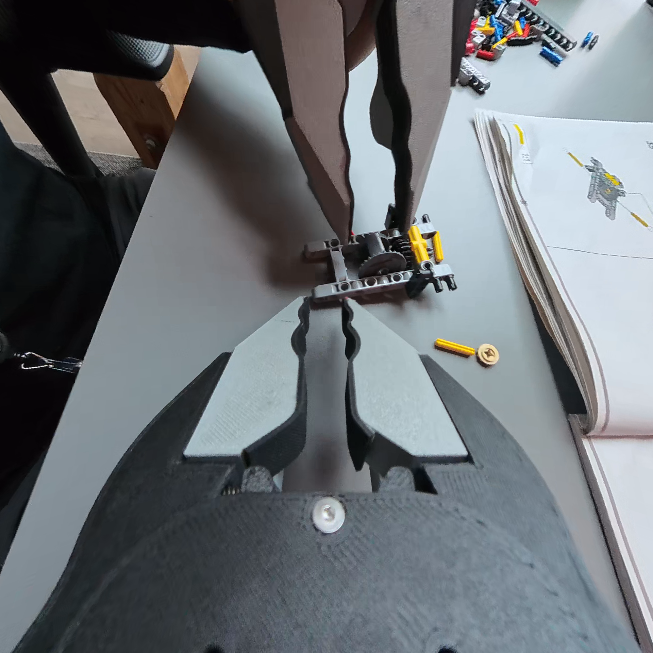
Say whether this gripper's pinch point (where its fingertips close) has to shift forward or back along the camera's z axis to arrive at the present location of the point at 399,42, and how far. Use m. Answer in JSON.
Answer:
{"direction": "back", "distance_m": 0.042}

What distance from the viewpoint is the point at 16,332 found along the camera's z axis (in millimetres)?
178

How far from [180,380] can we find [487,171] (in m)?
0.27

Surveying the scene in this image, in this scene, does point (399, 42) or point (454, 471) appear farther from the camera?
point (399, 42)

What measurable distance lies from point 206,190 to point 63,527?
0.20 m

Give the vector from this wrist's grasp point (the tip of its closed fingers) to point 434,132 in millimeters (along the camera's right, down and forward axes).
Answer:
(51, -77, -24)

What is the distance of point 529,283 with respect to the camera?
0.18m

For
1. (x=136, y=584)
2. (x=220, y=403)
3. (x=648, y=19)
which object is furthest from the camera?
(x=648, y=19)

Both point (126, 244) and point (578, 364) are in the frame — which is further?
point (126, 244)

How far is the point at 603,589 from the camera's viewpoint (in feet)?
0.43

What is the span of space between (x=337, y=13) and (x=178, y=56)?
3.647 ft

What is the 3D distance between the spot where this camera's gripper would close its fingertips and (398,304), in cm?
5.1

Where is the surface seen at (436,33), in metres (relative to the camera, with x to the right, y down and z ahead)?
(0.045, -0.119, 0.112)

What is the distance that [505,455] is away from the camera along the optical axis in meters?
0.06

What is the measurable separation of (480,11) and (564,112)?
0.15 metres

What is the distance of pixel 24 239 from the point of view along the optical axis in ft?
0.62

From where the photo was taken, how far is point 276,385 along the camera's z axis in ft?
0.27

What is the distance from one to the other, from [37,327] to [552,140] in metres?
0.43

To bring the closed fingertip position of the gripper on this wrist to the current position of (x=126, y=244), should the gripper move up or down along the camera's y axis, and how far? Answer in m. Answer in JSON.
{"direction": "up", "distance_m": 0.074}

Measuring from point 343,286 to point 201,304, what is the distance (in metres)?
0.09

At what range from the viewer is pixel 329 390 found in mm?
154

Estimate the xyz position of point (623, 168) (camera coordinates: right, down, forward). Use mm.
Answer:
(254, -135, 234)

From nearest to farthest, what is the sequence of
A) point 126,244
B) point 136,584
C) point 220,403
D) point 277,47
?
point 136,584, point 220,403, point 277,47, point 126,244

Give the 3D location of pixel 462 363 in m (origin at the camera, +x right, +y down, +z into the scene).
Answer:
(0.082, 0.022, 0.165)

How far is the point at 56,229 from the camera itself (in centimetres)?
21.5

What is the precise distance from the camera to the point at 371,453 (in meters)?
0.07

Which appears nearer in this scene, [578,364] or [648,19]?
[578,364]
